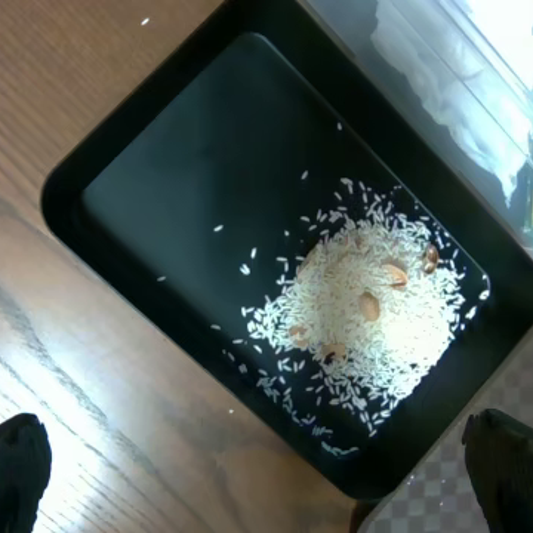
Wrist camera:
- end effector approach offset of the black tray at column 258, row 110: 251mm.
- camera depth of the white tissue at column 468, row 101: 286mm.
- shift to point the gripper at the white tissue at column 468, row 101: Right: 128mm, up: 36mm.
- wrist-cam vertical offset from the gripper axis to the black tray at column 258, row 110: Up: 27mm.
- L/R offset from the jaws to the black tray at column 258, row 110: Right: 3mm.
